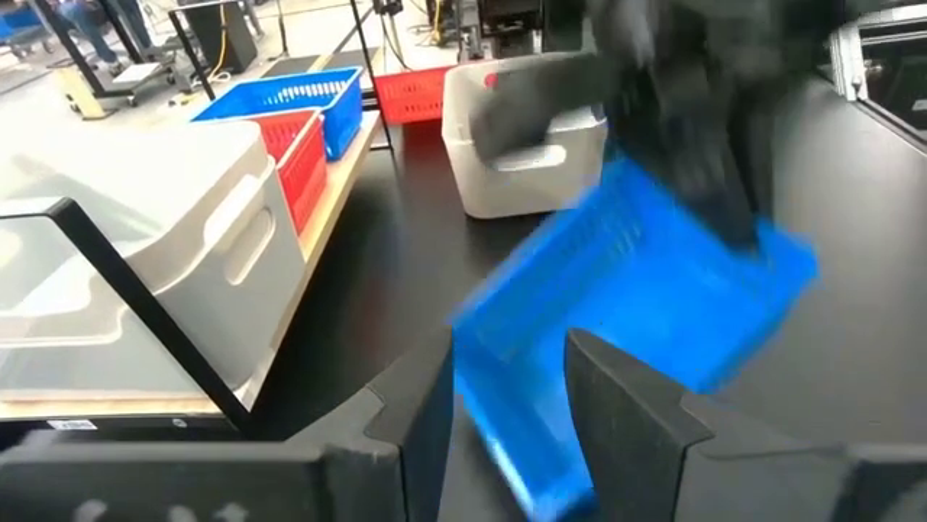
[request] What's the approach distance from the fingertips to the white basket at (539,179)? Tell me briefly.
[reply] Roughly 30.3 cm ahead of the tips.
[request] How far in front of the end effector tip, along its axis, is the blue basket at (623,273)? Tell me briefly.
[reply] That'd be 12.3 cm.
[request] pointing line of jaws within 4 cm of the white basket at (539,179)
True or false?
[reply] false
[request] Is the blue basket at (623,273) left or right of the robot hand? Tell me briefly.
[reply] Looks like right.
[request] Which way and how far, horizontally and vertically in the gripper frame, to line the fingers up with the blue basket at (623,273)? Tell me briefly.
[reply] You'd move 6.8 cm to the right and 2.9 cm down.
